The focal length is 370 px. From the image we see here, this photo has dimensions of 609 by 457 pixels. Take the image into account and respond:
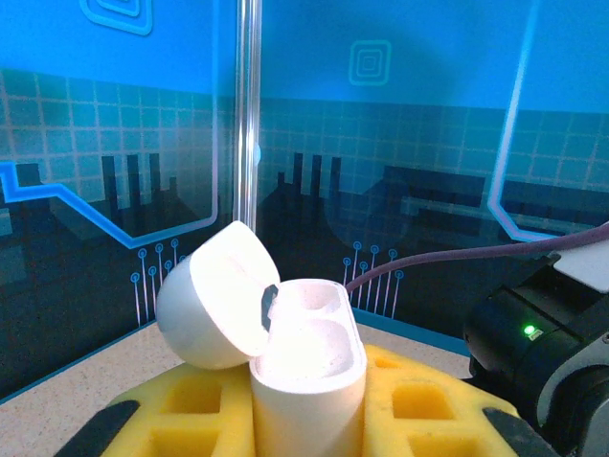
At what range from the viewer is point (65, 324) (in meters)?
0.55

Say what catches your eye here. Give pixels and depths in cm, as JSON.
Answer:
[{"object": "white charging case", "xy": [309, 374], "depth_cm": 6.7}]

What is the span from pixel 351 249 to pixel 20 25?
611 millimetres

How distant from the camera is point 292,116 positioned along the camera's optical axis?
2.497 feet

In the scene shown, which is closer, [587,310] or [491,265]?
[587,310]

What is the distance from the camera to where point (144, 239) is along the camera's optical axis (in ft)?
2.12

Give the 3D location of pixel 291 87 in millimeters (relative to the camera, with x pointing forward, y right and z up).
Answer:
(749, -26, 283)

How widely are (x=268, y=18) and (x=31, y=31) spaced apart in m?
0.43

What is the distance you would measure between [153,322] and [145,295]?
0.05 meters

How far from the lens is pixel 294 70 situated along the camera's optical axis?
2.422ft

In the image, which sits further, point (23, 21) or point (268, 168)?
point (268, 168)

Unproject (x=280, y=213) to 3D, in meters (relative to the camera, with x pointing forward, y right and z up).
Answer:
(0.828, -0.054, 0.034)

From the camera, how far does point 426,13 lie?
607 millimetres

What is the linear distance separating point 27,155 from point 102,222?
14.1 cm

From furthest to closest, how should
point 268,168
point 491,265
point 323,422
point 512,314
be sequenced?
1. point 268,168
2. point 491,265
3. point 512,314
4. point 323,422

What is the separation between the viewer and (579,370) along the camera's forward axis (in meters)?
0.17

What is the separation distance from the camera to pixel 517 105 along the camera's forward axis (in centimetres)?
57.4

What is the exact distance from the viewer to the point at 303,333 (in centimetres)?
7.4
